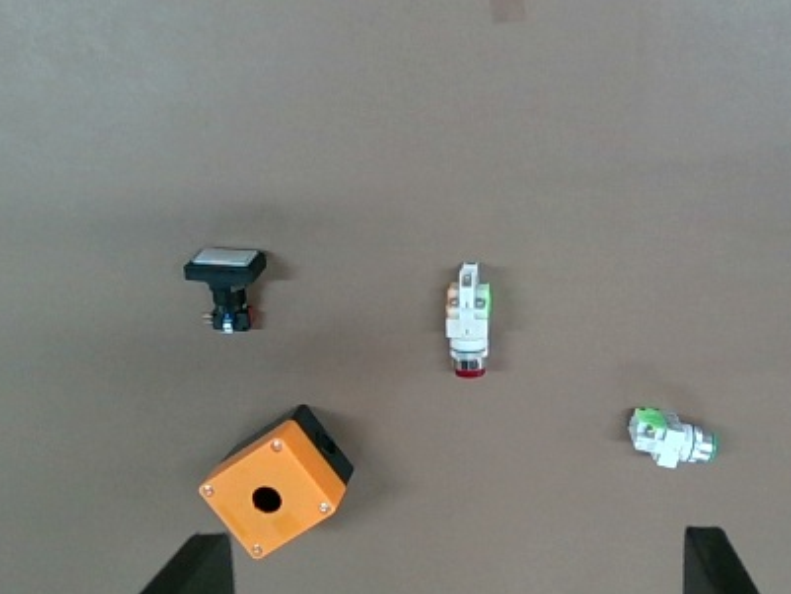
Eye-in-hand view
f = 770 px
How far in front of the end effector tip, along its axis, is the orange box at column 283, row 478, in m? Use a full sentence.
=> The orange box at column 283, row 478 lies ahead of the gripper tips, along the gripper axis, by 0.373 m.
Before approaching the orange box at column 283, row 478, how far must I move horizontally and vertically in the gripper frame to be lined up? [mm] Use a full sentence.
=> The alignment correction needed for the orange box at column 283, row 478 in the gripper's frame is 154 mm left and 128 mm down.
